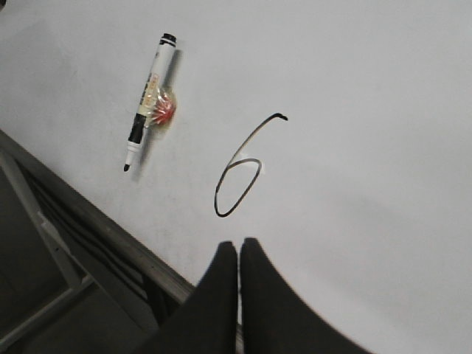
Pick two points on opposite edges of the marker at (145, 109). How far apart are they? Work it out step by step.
True span ≈ 14.0 cm
Endpoints: (126, 170), (170, 35)
Apparent span = √((170 − 126)² + (170 − 35)²) = 142 px
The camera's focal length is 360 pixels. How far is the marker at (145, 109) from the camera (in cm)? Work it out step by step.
Distance = focal length × true span / apparent span = 360 × 14.0 / 142 = 35.5 cm
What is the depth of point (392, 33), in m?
0.251
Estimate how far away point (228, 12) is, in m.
0.344
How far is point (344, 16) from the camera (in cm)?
27.4
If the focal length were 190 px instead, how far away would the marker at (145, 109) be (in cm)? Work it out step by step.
Distance = focal length × true span / apparent span = 190 × 14.0 / 142 = 18.7 cm
